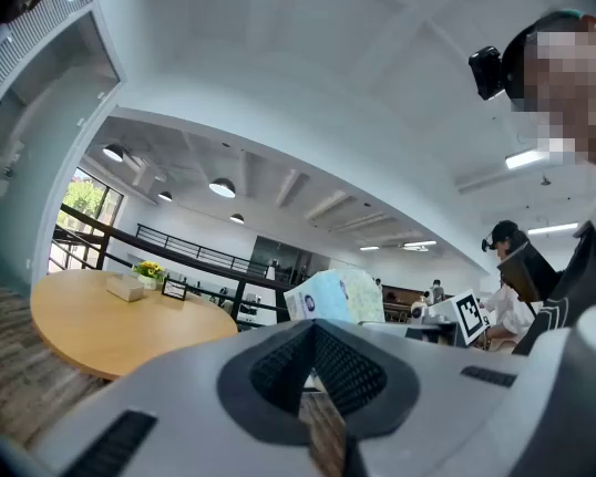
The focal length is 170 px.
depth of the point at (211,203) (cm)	600
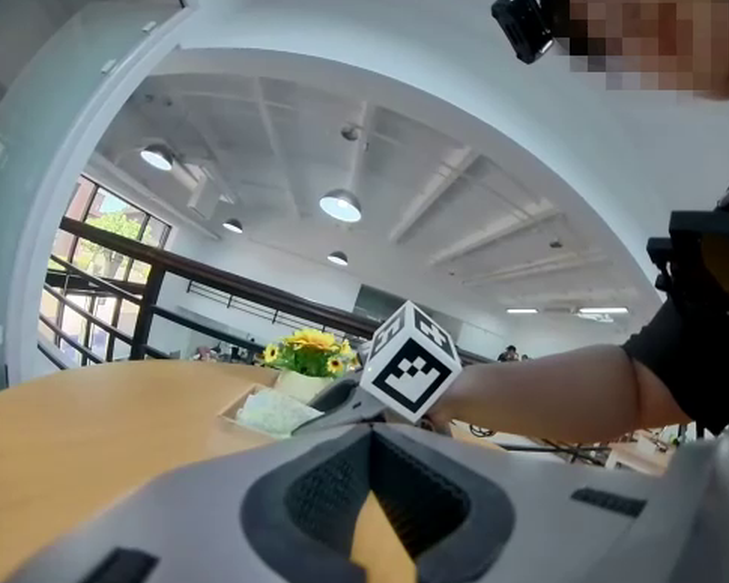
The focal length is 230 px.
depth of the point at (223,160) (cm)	396
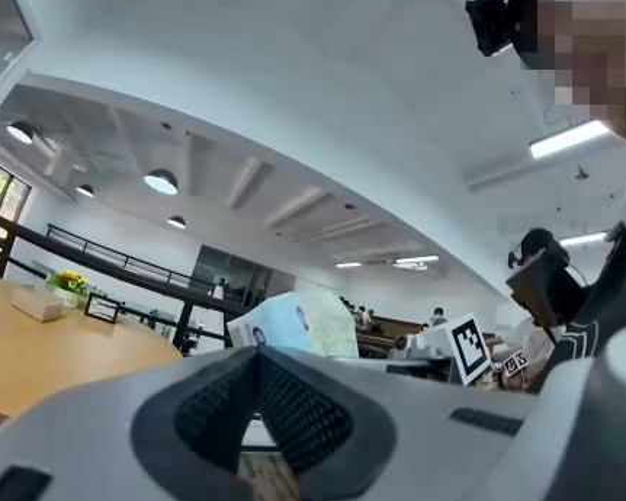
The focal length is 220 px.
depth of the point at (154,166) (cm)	425
